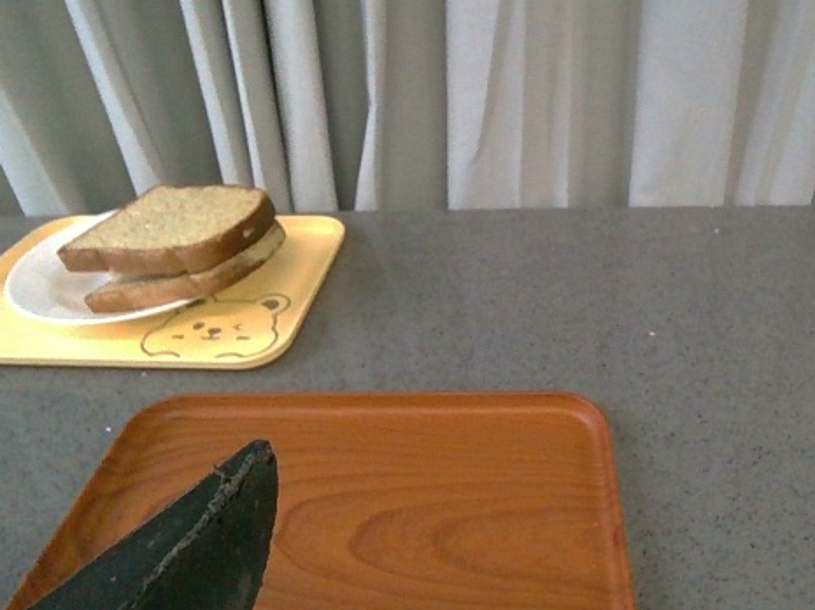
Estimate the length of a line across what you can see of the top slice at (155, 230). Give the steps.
Actual size ≈ 14.7 cm
Endpoints: (88, 230), (267, 230)
Size in pixels = 267 - 88 = 179 px
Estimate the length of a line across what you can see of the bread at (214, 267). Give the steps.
Actual size ≈ 15.0 cm
Endpoints: (94, 311), (280, 244)
Size in pixels = √((280 - 94)² + (311 - 244)²) = 198 px
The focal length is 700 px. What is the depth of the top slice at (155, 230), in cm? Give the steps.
Depth = focal length × actual size / size in pixels = 700 × 14.7 / 179 = 57.5 cm
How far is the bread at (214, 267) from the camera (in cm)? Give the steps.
Depth = focal length × actual size / size in pixels = 700 × 15.0 / 198 = 53.0 cm
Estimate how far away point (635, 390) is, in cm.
48.1
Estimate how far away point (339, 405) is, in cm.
46.7
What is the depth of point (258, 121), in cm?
66.0
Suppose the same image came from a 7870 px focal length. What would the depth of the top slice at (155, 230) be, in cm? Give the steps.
Depth = focal length × actual size / size in pixels = 7870 × 14.7 / 179 = 646.3 cm
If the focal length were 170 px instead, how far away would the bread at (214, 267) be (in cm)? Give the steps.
Depth = focal length × actual size / size in pixels = 170 × 15.0 / 198 = 12.9 cm
